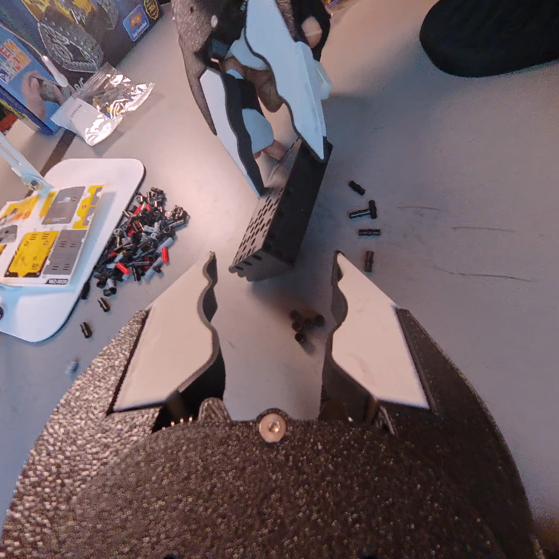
Query: Report the depth value at the surface at column 65, row 185. In inches, please.
Result: 12.0 in
Query: Report the depth value at the surface at column 507, row 535. In inches, please.
Result: 1.6 in
Query: Report the depth value at the surface at column 460, row 322. In inches, please.
Result: 5.9 in
Query: Report the depth value at the surface at column 317, row 235. In inches, please.
Result: 7.8 in
